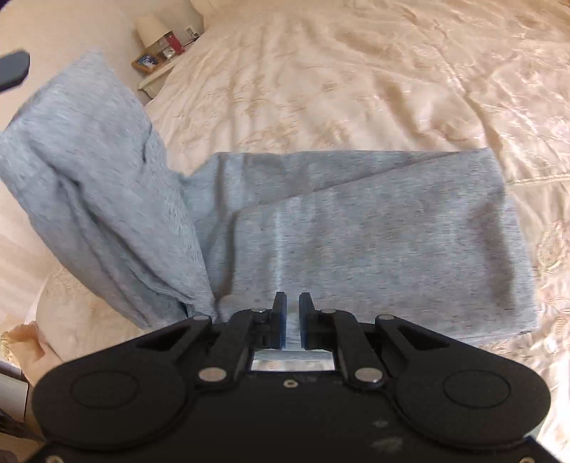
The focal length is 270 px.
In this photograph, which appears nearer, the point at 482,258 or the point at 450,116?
the point at 482,258

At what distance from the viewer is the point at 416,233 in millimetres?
201

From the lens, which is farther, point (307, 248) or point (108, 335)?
point (108, 335)

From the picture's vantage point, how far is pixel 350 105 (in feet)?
1.02

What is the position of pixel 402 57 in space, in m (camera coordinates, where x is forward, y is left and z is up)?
(0.328, -0.175, 0.288)

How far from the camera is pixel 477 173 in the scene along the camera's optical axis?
0.636ft

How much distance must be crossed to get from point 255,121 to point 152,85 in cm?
164.7

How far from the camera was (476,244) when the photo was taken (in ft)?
0.57

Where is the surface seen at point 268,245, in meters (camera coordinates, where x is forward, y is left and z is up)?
(0.248, 0.022, -0.007)

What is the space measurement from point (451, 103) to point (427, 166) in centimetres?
12.7

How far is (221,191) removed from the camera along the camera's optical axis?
0.30 metres

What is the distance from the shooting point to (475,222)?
0.18 m

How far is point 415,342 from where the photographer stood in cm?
7.5

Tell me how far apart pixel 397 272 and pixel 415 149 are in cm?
13.7

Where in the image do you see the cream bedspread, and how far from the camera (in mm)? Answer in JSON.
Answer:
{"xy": [356, 89], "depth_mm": 323}

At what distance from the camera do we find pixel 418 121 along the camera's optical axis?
260mm

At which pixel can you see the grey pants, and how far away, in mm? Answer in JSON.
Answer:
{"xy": [356, 242], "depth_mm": 220}

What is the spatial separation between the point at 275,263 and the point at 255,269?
20mm
